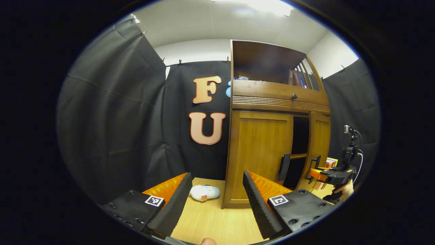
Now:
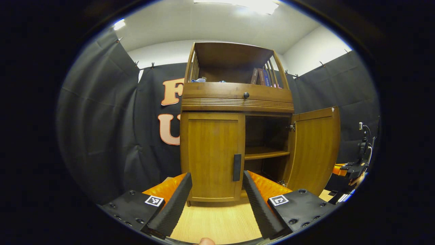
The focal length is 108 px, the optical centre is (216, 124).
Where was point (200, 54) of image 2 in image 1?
[235, 53]
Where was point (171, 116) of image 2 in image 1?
[203, 115]
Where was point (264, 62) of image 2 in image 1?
[297, 64]
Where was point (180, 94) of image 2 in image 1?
[213, 92]
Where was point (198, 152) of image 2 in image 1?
[248, 153]
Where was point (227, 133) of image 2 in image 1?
[277, 133]
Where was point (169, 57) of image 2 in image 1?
[197, 55]
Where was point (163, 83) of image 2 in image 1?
[194, 80]
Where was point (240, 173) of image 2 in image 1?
[284, 173]
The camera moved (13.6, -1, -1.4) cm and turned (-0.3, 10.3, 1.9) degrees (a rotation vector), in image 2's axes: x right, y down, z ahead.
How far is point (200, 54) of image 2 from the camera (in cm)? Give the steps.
Same point in image 1: (235, 53)
Lens distortion: too large to triangulate
Estimated depth: about 68.0 cm
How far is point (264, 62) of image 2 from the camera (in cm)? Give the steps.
Same point in image 1: (297, 64)
Lens distortion: too large to triangulate
Estimated depth: about 72.9 cm
